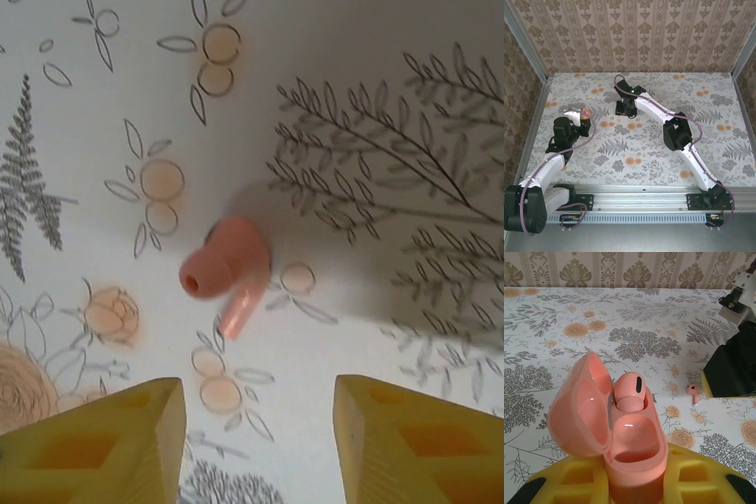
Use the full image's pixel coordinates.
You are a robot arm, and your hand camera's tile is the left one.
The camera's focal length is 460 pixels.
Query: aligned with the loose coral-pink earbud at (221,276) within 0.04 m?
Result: yes
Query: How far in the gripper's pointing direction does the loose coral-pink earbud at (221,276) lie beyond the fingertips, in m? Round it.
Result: 0.02
